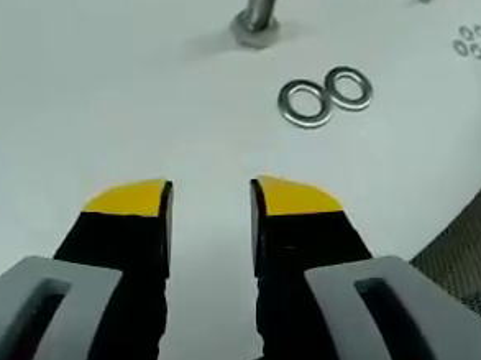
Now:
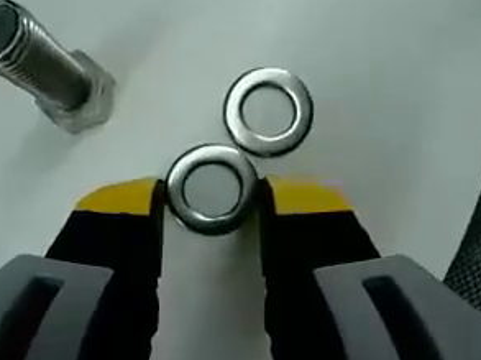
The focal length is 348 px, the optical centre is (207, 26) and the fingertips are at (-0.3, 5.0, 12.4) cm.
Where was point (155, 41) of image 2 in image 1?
[304, 34]
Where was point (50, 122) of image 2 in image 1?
[231, 31]
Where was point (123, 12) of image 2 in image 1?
[293, 15]
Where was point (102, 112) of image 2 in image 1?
[264, 43]
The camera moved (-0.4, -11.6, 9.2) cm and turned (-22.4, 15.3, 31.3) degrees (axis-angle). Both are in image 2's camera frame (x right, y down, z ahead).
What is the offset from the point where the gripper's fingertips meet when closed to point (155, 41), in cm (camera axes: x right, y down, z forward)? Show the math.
Same point in image 1: (304, 34)
Lens distortion: small
With the camera's turn undone = (304, 34) rotated by (22.4, -15.3, -31.3) degrees = (168, -130)
Shift in y = -130 - 41 = -171 px
Pixels from centre = -130 - 26 = -156 px
Depth = (focal length * move down - pixels from centre * move ahead) / shift = (348 * (-11.6) - (-156) * 9.2) / (-171) = (-4036.8 - (-1435.2)) / (-171) = -2601.6 / (-171) = 15.2 cm
Right of the camera = (x - centre x) * depth / focal length = (155 - 207) * 15.2 / 348 = -2.3 cm
Down from the camera = (y - centre y) * depth / focal length = (41 - 26) * 15.2 / 348 = 0.7 cm
From the fingertips = (right, down, depth) - fingertips = (-2.3, 0.7, 15.2) - (-0.3, 5.0, 12.4) = (-2.0, -4.3, 2.8) cm
If I closed now, would that point be between the fingertips? no
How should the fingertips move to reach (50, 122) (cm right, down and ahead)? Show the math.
Same point in image 1: (231, 31)
Lens distortion: significant, but it mostly cancels in the depth
With the camera's turn undone = (231, 31) rotated by (22.4, -15.3, -31.3) degrees = (98, -94)
Shift in y = -94 - 122 = -216 px
Pixels from centre = -94 - 26 = -120 px
Depth = (focal length * move down - pixels from centre * move ahead) / shift = (348 * (-11.6) - (-120) * 9.2) / (-216) = (-4036.8 - (-1104)) / (-216) = -2932.8 / (-216) = 13.6 cm
Right of the camera: about -6.8 cm
Down from the camera: about 4.1 cm
From the fingertips = (right, down, depth) - fingertips = (-6.8, 4.1, 13.6) - (-0.3, 5.0, 12.4) = (-6.5, -0.9, 1.2) cm
If I closed now, would that point be between the fingertips? no
